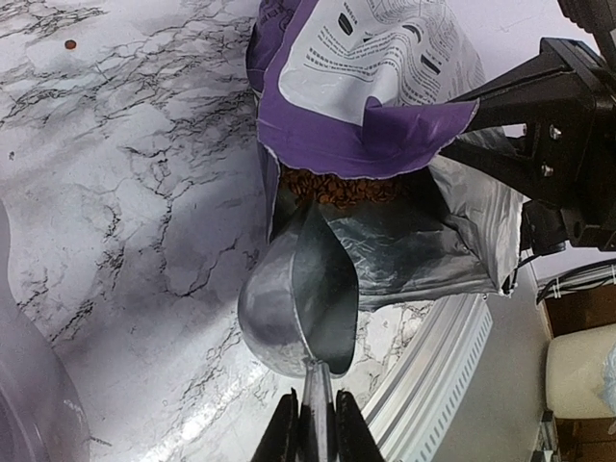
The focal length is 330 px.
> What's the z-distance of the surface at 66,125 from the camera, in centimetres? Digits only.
15.2
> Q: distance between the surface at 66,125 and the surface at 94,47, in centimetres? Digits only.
7.2
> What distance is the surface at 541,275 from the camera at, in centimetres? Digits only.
65.0
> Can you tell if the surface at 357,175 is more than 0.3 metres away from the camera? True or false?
False.
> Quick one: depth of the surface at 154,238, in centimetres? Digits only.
17.5
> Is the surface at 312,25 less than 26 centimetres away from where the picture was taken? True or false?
True.
